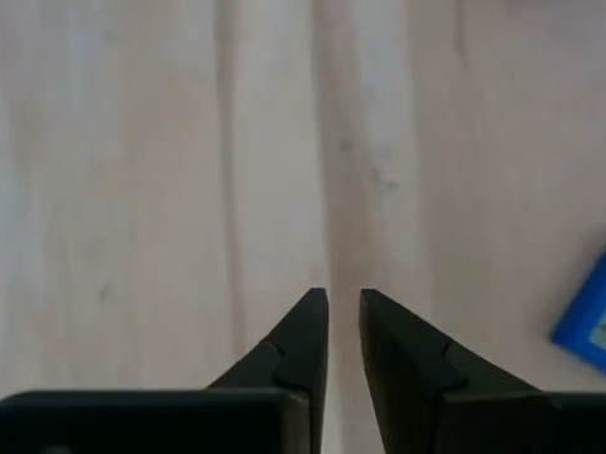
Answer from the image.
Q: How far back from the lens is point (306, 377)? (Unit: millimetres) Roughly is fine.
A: 62 mm
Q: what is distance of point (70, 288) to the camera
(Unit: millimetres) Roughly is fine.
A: 198 mm
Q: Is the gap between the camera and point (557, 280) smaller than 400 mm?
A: Yes
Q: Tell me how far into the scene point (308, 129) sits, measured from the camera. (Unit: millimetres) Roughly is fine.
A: 194 mm
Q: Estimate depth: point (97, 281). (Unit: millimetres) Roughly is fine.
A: 197 mm
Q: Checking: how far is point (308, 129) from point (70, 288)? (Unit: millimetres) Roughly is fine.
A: 139 mm
